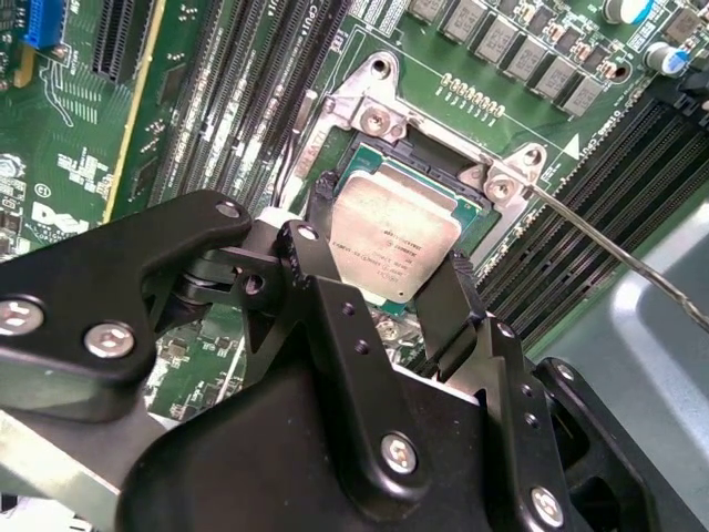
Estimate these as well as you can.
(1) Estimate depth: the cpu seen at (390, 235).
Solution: 0.144 meters
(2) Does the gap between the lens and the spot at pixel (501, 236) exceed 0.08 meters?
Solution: Yes
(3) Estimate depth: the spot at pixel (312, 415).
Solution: 0.070 meters
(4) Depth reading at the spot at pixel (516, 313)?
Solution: 0.175 meters
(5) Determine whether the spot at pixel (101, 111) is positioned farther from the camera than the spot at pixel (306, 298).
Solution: Yes
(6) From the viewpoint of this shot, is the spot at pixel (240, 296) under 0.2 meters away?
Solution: Yes
